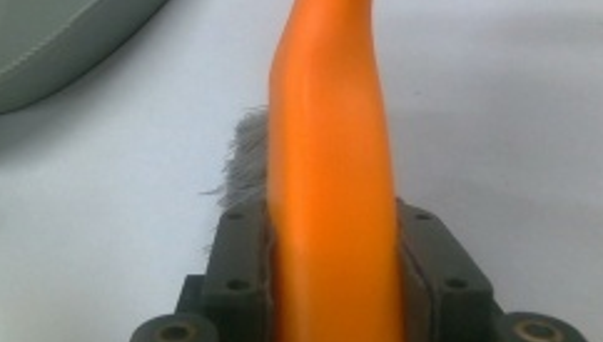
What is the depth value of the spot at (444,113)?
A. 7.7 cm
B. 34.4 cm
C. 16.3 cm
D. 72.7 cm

C

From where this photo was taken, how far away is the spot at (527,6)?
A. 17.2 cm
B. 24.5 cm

A

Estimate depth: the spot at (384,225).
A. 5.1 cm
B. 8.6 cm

B

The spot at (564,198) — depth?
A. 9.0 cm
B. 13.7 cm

B

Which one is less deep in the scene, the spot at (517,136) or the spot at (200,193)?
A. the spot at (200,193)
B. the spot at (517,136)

B

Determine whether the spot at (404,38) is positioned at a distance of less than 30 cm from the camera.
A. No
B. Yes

B

